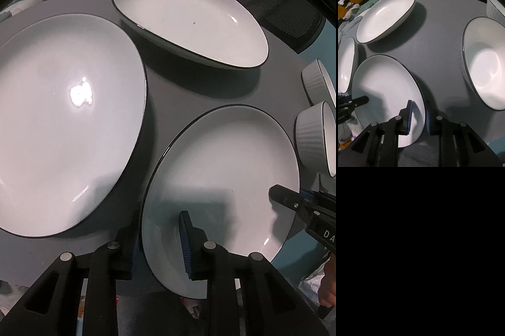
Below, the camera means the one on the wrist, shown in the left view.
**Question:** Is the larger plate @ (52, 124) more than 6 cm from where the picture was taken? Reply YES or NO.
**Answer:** YES.

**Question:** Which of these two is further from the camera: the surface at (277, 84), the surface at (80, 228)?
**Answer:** The surface at (277, 84) is the farther one.

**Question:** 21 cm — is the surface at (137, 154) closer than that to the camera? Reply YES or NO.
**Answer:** YES.

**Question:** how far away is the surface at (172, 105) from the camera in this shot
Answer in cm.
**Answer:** That's 16.2 cm.

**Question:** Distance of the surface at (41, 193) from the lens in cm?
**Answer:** Depth: 11.7 cm.

